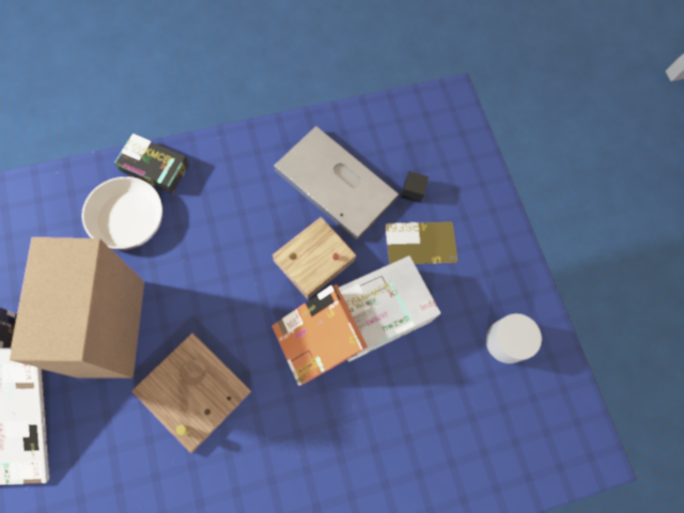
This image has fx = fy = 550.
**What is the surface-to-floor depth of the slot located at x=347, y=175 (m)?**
0.006 meters

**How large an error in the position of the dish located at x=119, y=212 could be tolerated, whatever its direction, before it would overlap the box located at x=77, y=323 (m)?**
0.033 meters

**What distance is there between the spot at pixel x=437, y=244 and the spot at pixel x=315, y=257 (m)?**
0.156 meters

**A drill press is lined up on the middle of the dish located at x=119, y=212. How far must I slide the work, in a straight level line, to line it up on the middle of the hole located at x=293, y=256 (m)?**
0.208 meters

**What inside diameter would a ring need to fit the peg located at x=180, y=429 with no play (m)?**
0.010 meters

